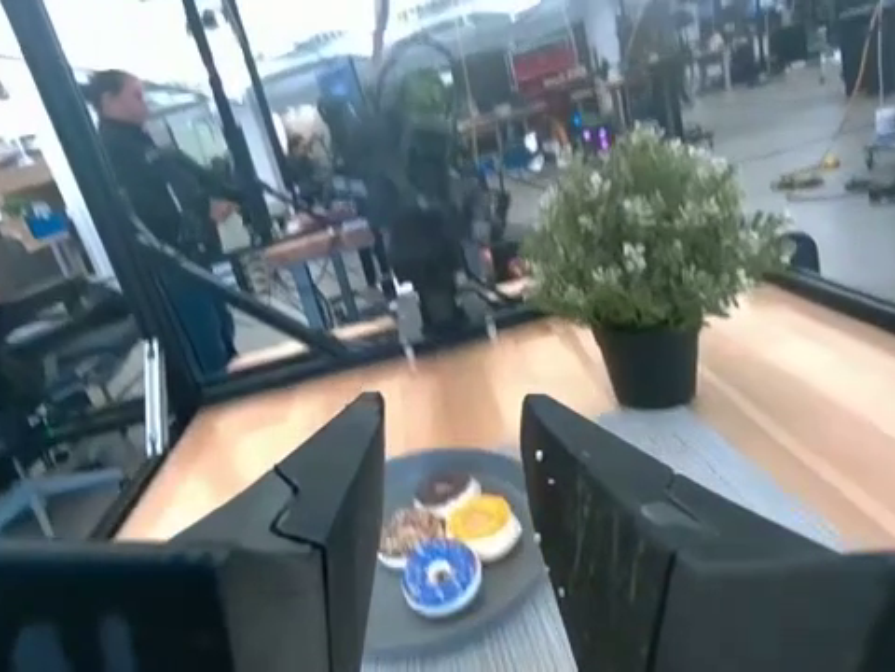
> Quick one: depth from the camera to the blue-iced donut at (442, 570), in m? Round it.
0.37 m
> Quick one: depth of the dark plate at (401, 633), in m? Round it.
0.35 m
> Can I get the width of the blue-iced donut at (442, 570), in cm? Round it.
5 cm
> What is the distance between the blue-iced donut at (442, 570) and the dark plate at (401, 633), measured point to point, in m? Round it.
0.04 m
